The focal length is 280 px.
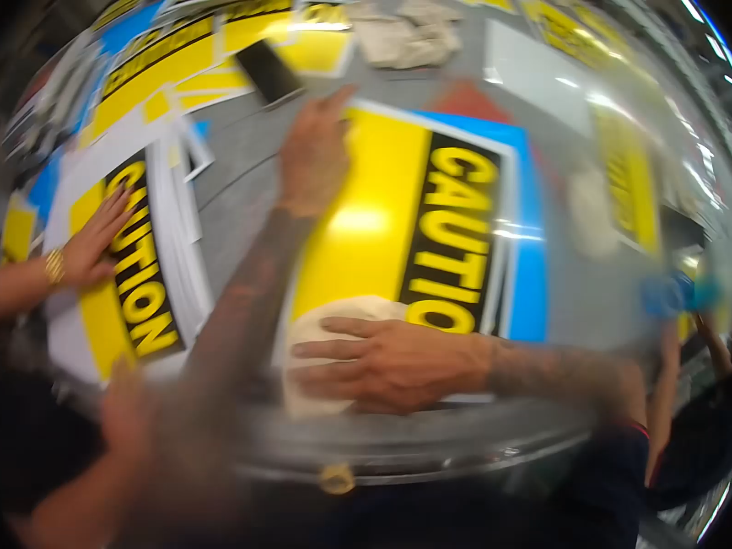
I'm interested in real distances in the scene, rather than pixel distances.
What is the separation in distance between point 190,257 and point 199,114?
218 millimetres

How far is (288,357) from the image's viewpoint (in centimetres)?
30.3

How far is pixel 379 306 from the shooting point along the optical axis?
12.09 inches

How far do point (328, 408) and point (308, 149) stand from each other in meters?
0.280

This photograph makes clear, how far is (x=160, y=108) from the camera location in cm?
30.5

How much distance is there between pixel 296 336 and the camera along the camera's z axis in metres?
0.308

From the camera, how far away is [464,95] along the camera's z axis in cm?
33.9

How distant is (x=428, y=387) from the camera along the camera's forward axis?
0.254m

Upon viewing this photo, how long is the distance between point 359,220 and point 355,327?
120 millimetres

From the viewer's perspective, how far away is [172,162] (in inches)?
12.21

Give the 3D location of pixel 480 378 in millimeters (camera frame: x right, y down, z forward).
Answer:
(113, 102, 247)

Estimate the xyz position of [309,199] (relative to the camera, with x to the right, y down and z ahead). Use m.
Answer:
(-0.058, -0.077, 0.279)

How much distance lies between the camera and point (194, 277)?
0.310 metres

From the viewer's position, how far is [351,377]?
27.4 centimetres

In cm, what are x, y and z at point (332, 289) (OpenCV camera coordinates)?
(-3.8, 1.7, 31.4)

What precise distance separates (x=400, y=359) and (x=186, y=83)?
52.2 cm

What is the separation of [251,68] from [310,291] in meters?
0.640
